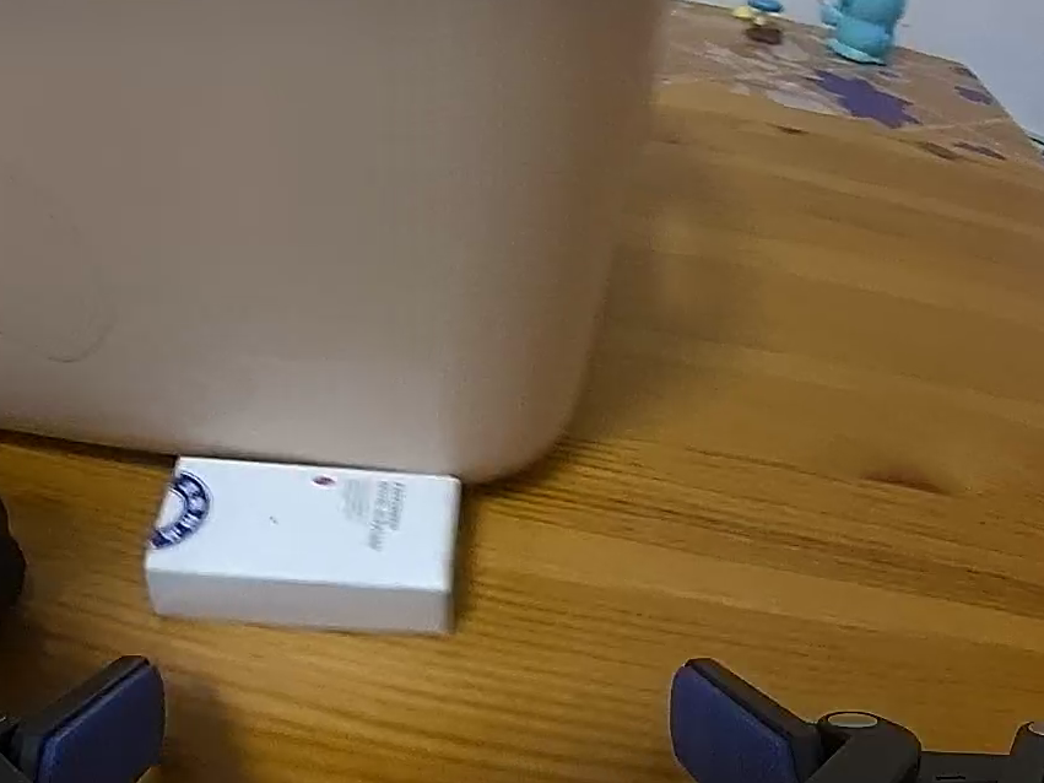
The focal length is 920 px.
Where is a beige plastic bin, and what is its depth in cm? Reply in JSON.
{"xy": [241, 154], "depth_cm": 13.3}
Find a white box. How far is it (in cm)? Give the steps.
Position in the image: (254, 541)
Edges: (152, 534), (453, 557)
Size in the image = sqrt((453 - 152)**2 + (557 - 534)**2) = 302 px
Actual size ~ 5.7 cm
Depth = focal length * actual size / size in the image = 920 * 5.7 / 302 = 17.4 cm
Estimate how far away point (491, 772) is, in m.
0.150
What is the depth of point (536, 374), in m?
0.170
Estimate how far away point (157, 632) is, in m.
0.168
